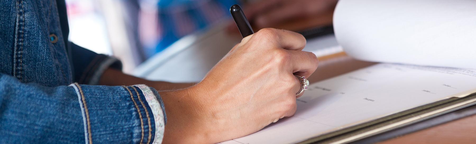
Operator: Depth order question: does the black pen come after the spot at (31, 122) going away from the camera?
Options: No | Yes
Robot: Yes
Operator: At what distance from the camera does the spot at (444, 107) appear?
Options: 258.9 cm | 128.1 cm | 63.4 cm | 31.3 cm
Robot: 63.4 cm
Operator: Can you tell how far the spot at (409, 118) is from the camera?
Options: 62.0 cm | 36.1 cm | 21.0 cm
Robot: 62.0 cm
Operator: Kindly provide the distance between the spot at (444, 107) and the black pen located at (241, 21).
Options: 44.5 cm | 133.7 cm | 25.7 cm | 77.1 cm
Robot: 25.7 cm
